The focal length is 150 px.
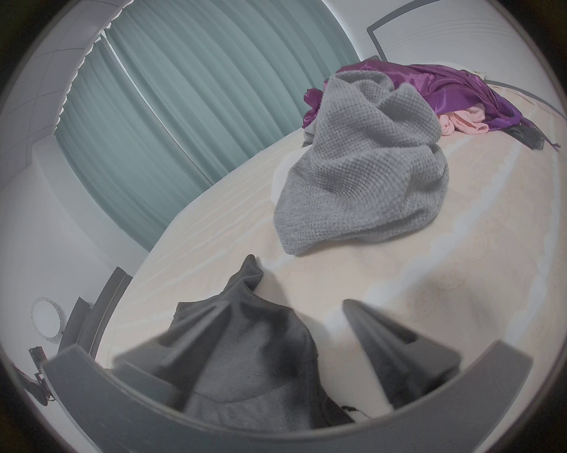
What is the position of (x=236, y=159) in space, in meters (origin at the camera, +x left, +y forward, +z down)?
(0.404, 1.246, -0.583)

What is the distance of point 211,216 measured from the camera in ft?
1.30

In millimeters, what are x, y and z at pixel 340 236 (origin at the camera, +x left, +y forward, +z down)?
(-40, 103, 7)

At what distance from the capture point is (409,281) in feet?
0.25

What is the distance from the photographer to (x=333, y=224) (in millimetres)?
97

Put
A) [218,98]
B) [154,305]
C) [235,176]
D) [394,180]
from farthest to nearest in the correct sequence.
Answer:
[218,98], [235,176], [154,305], [394,180]

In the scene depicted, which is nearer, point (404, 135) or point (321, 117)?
point (404, 135)

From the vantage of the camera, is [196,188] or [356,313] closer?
[356,313]

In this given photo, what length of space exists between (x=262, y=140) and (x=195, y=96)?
27.14 inches

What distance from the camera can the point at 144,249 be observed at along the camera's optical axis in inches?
73.38

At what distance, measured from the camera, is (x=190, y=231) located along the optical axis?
42.5cm

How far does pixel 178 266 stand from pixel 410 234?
0.40m

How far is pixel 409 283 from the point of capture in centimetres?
7.5

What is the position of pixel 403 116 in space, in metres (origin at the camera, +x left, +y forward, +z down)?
(-0.091, 0.081, -0.083)

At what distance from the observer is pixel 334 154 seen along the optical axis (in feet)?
0.36

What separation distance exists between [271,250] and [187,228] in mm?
451

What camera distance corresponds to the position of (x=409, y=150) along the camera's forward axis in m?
0.07

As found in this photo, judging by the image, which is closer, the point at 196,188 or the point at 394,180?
the point at 394,180

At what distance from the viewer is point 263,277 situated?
147mm

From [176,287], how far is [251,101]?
131.4 cm

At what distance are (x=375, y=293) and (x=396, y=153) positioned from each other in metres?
0.09

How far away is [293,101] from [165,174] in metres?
1.40

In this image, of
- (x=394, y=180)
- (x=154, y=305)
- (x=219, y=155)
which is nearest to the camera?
(x=394, y=180)
